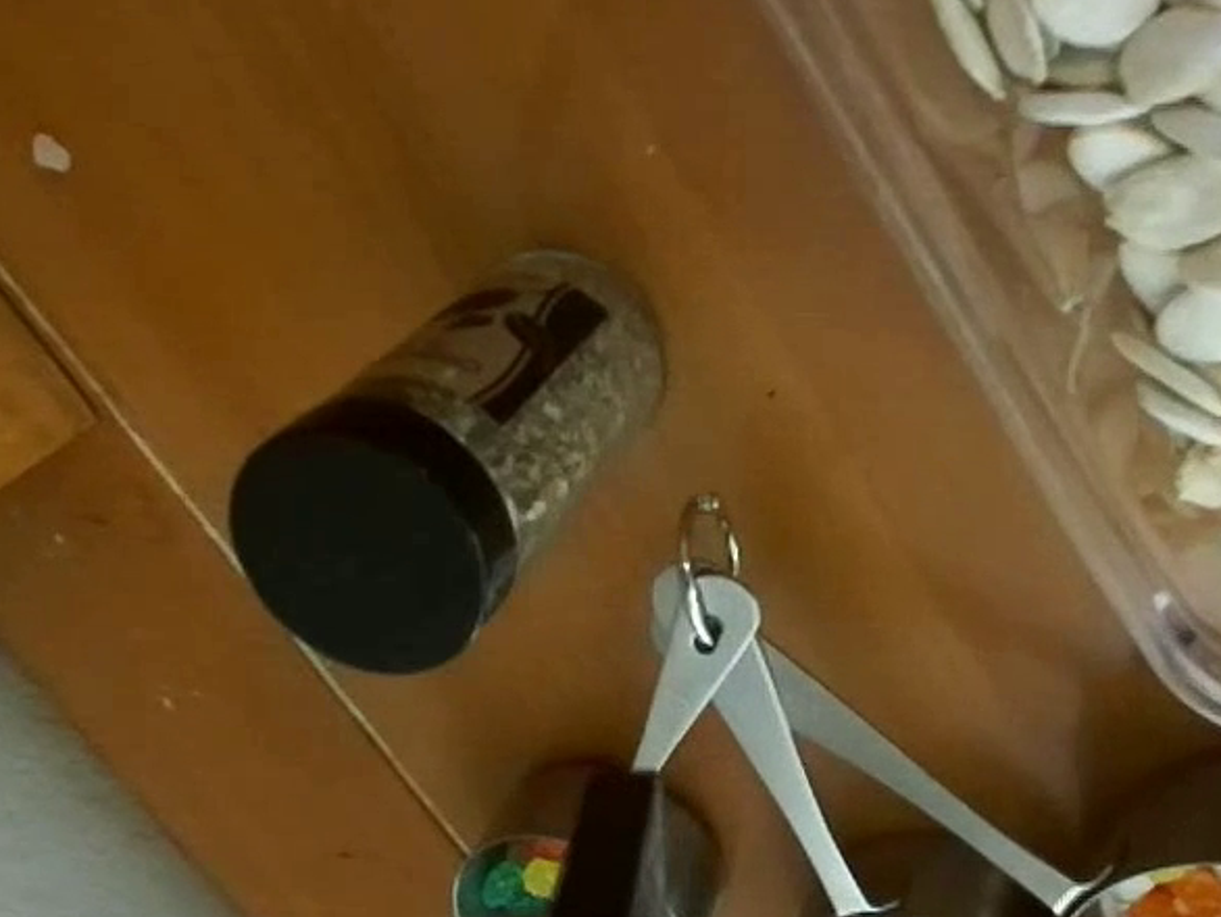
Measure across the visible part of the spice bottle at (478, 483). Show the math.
Actual size ≈ 4.1 cm
Edges: (384, 358), (534, 557)
Size in pixels = sqrt((534 - 384)^2 + (557 - 358)^2) = 249 px
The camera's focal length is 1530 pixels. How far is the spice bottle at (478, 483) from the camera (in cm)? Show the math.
Distance from the camera = focal length * actual size / size in pixels = 1530 * 4.1 / 249 = 25.2 cm
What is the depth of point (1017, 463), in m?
0.301
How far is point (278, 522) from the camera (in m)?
0.241
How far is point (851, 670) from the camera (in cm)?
33.6
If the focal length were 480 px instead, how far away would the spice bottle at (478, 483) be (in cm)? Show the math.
Distance from the camera = focal length * actual size / size in pixels = 480 * 4.1 / 249 = 7.9 cm
